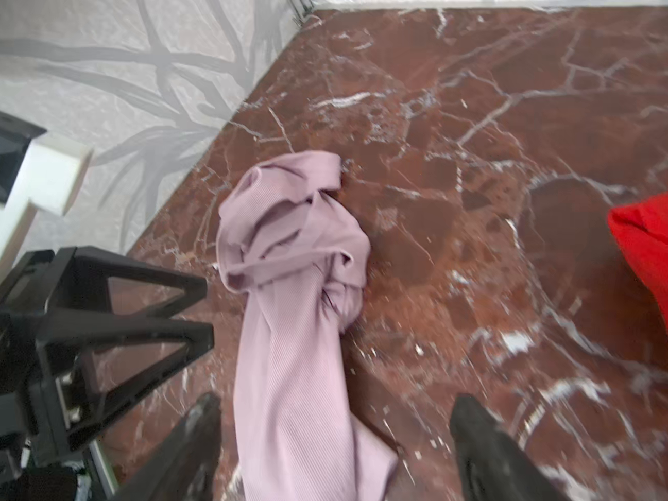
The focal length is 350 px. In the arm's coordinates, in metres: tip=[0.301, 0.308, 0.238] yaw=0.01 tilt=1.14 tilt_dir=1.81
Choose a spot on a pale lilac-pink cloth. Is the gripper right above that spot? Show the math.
Pale lilac-pink cloth: at (318, 466)
Going straight down, the gripper lands at: (462, 450)
Gap right in the picture ≈ -0.109 m
Gap up in the picture ≈ -0.008 m
Picture right, in the arm's axes = (cos(yaw), sin(yaw)) = (cos(0.01), sin(0.01)) = (1.000, 0.010)
Picture up, in the arm's axes = (-sin(yaw), cos(yaw)) = (-0.010, 1.000)
Move = gap right * picture right + gap up * picture up = -0.109 * (1.000, 0.010) + (-0.008) * (-0.010, 1.000) = (-0.109, -0.009) m
Target = tip + move = (0.301, 0.308) + (-0.109, -0.009) = (0.192, 0.299) m
Distance to move = sqrt((-0.109)^2 + (-0.009)^2) = 0.109 m
Lined up (within 0.02 m)? 0.109 >= 0.02, so no
